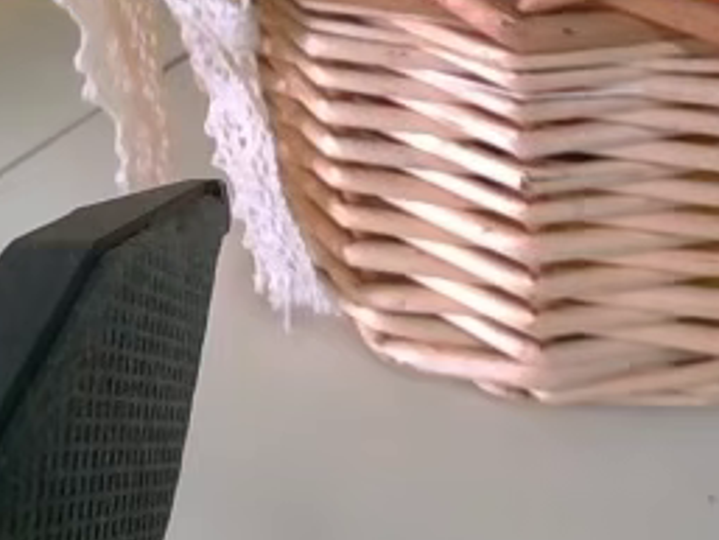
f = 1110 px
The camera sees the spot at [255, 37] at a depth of 17.5cm.
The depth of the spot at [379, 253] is 19.8cm.
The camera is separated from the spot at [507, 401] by 21.9cm.
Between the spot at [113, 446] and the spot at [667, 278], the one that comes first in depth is the spot at [113, 446].
